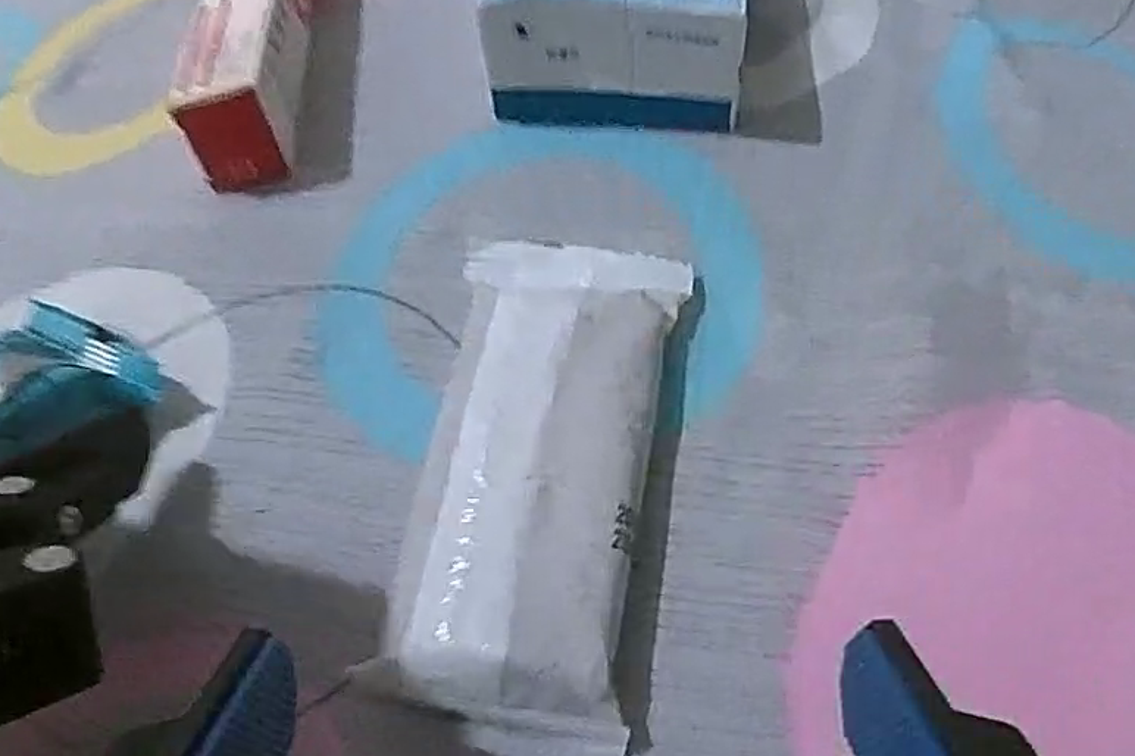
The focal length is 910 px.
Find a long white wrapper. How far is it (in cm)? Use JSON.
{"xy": [503, 611], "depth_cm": 14.7}
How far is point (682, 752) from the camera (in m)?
0.148
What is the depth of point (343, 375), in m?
0.191
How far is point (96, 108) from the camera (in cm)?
24.9
